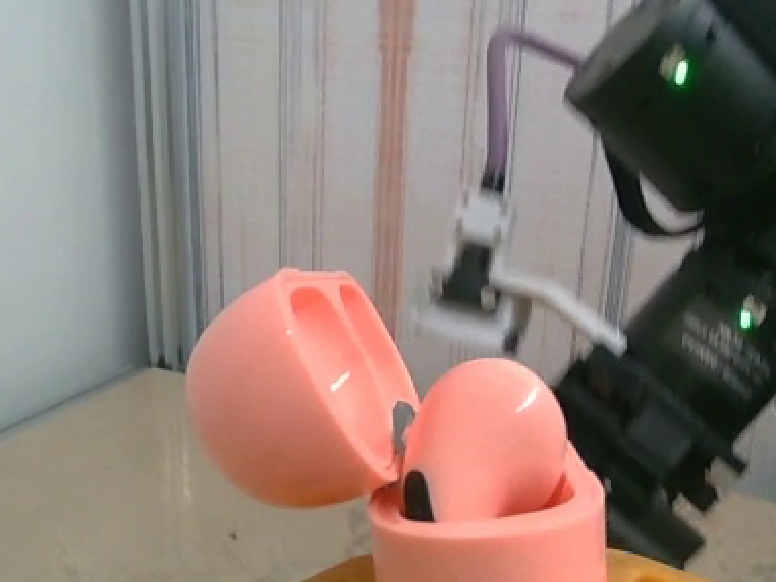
Can you estimate how wide the lid at (298,375) actually is (cm)?
2.2cm
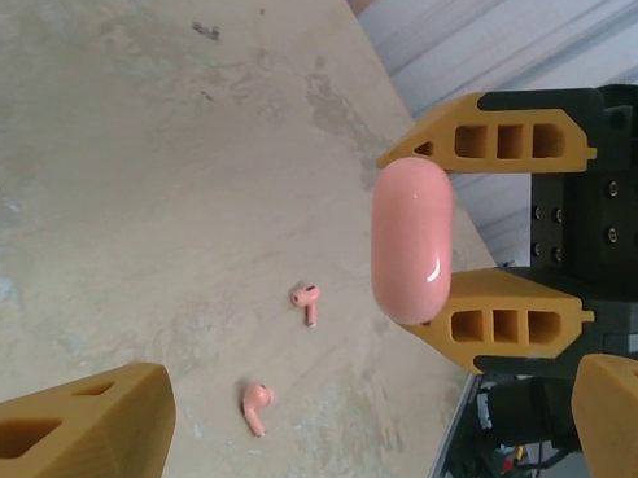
Can you estimate how wide the pink rounded charging case at (414,189) actually is (cm)?
2.1cm
